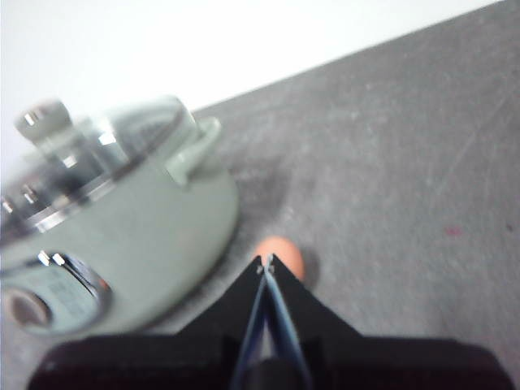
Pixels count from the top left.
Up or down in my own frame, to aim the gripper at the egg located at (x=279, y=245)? Down
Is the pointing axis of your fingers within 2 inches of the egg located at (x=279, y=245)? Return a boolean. False
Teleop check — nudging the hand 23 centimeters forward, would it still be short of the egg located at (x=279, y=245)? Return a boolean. False
